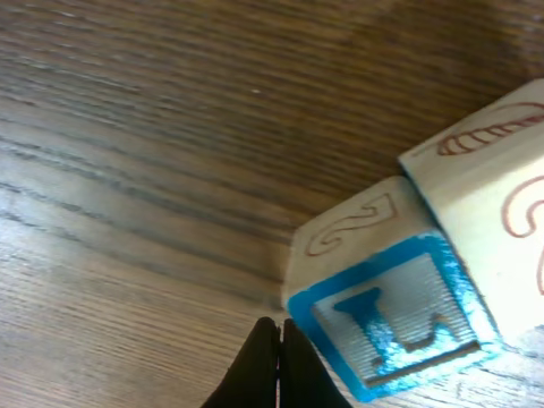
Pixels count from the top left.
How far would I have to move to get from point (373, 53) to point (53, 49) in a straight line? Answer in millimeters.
74mm
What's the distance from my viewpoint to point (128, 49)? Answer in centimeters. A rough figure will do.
8cm
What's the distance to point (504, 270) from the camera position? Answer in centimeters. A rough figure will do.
6cm
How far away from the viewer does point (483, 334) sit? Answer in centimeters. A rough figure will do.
7cm
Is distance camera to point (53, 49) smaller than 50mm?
no
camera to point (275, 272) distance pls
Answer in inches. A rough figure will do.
4in
